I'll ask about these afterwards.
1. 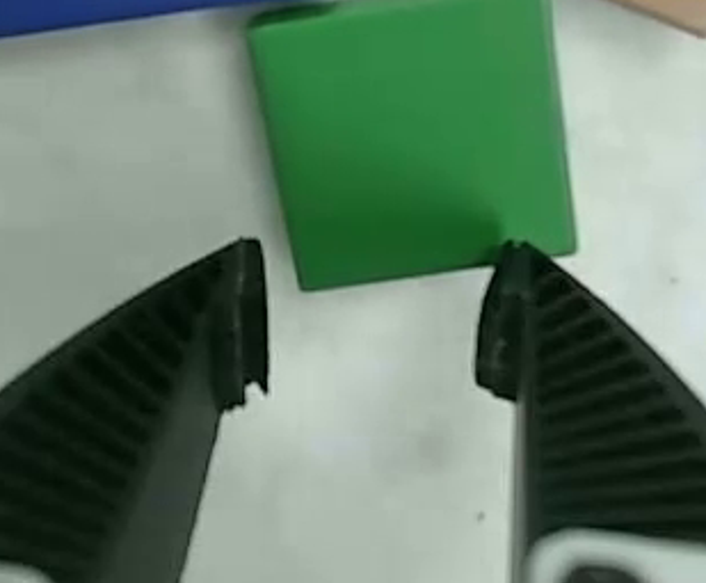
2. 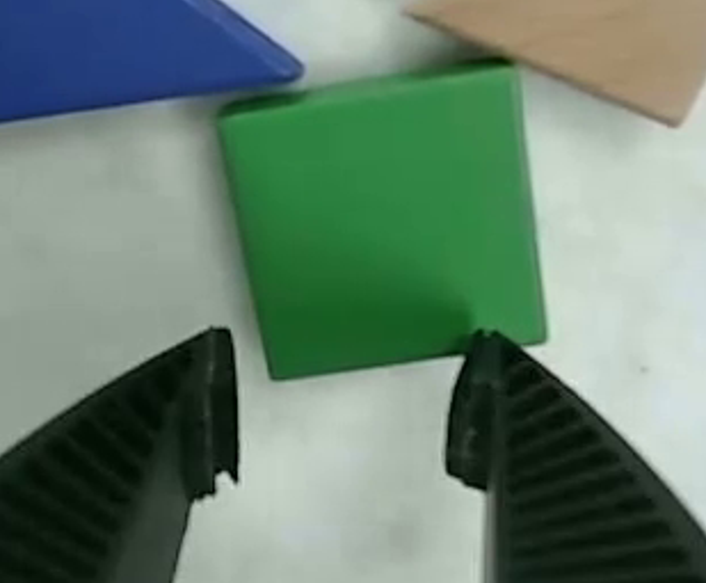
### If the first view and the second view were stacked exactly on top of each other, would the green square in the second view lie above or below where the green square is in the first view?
below

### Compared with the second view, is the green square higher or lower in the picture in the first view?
higher

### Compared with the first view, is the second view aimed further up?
yes

